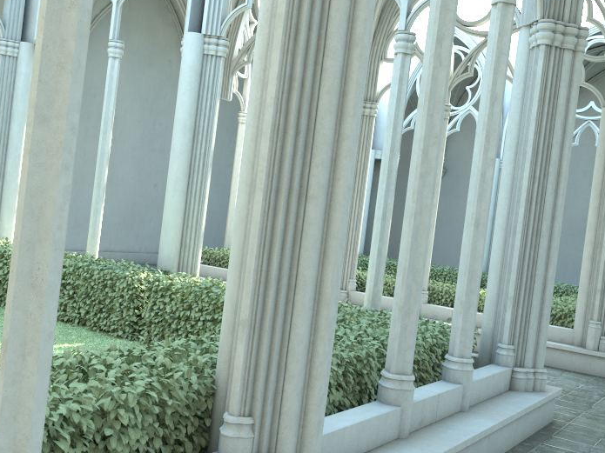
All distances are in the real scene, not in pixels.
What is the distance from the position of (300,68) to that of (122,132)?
56.3 feet

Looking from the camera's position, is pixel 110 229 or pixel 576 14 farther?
pixel 110 229

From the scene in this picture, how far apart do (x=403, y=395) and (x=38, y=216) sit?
3475 millimetres

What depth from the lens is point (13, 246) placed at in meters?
2.62

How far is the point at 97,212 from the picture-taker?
11.3 meters

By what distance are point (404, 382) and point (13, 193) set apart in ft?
28.8

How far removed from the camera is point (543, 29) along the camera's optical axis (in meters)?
7.74

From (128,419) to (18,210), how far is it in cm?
137

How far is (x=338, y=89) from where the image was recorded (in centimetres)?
391

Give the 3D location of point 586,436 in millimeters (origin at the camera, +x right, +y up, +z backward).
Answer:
(2822, -2089, -7750)

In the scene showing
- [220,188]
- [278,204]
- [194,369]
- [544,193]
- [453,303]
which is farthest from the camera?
[220,188]

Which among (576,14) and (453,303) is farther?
(453,303)

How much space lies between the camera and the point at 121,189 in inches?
806

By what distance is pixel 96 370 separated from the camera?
429 centimetres

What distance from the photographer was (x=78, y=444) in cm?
345

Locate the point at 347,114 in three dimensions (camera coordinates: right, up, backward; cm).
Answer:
(23, 57, -393)

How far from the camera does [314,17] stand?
3.85 meters

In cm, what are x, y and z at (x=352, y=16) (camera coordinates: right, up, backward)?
(25, 107, -394)

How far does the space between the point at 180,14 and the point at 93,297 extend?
13.6 m

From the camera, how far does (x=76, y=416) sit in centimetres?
336

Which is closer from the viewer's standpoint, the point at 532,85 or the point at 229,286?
the point at 229,286

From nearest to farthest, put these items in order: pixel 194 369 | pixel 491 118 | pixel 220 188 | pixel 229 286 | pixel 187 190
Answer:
pixel 229 286
pixel 194 369
pixel 491 118
pixel 187 190
pixel 220 188

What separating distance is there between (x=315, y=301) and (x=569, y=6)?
5.36 metres
